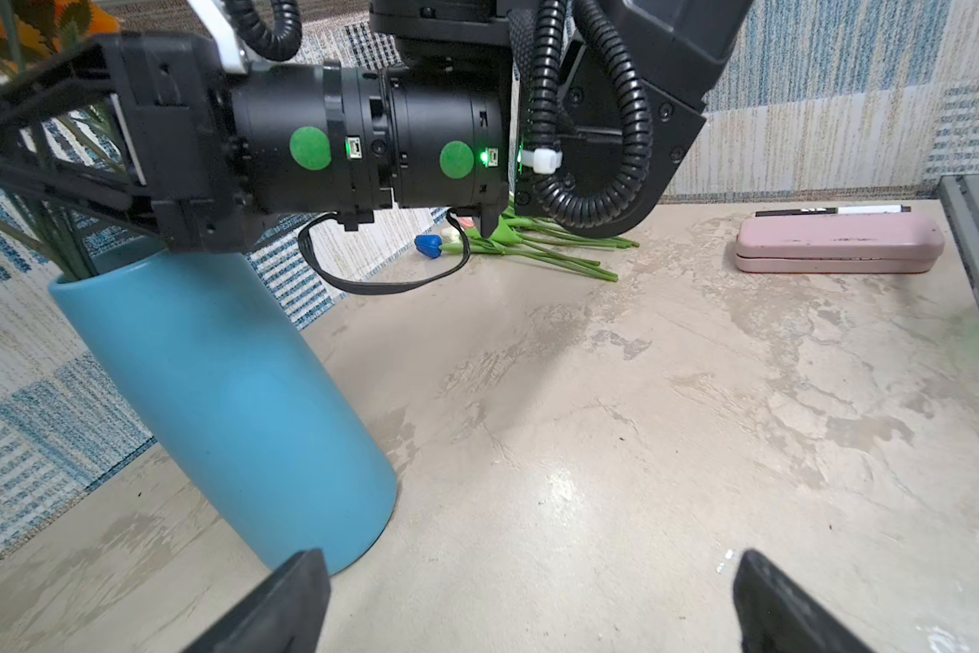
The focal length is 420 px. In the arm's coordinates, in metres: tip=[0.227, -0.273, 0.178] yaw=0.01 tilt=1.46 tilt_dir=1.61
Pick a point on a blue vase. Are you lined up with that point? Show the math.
Blue vase: at (221, 387)
Spot straight below the gripper: below the image
Offset right in the image ≈ -0.161 m
Offset up in the image ≈ 0.119 m
Image right, in the arm's axes = (cos(yaw), sin(yaw)) = (cos(0.01), sin(0.01)) = (1.000, 0.010)
Image up, in the arm's axes = (-sin(yaw), cos(yaw)) = (-0.010, 1.000)
Move = offset right × image right + offset up × image up = -0.161 × (1.000, 0.010) + 0.119 × (-0.010, 1.000) = (-0.162, 0.117) m
Target = tip + move = (0.227, -0.273) + (-0.162, 0.117) = (0.065, -0.156) m
Length of the move = √((-0.162)² + 0.117²) = 0.200 m
Lined up (within 0.02 m)? 0.200 ≥ 0.02, so no
